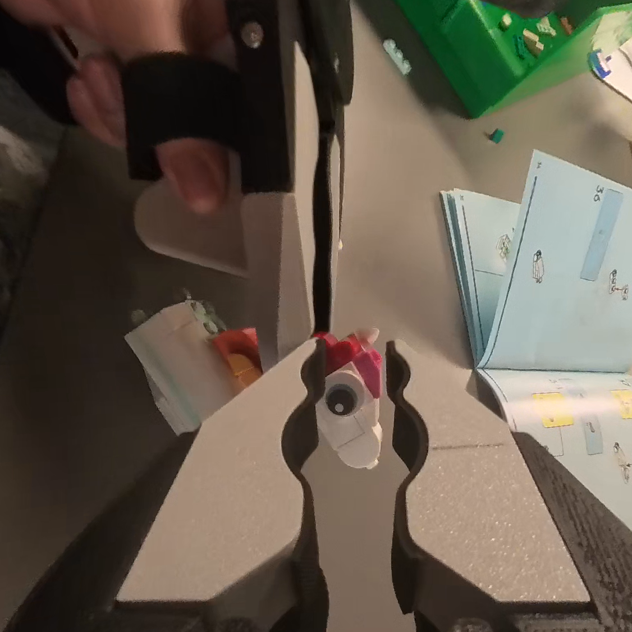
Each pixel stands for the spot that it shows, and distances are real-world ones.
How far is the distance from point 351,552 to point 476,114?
0.326 m

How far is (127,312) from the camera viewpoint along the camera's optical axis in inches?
7.71

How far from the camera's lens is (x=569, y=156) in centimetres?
42.9

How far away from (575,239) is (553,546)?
262 mm

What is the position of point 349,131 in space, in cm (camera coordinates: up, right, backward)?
(10.9, 2.3, -30.1)

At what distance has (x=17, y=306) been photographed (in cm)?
18.0

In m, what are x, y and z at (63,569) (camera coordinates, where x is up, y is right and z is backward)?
(-0.039, -0.038, -0.067)

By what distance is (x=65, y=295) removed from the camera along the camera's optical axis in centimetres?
18.8

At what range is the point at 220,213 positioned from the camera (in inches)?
6.02

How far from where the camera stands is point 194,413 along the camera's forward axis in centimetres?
15.8

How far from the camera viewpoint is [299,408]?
101 mm

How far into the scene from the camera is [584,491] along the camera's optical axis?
0.073 meters

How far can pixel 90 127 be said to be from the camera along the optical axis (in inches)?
7.15

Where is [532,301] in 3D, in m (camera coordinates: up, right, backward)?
(0.007, 0.135, -0.273)
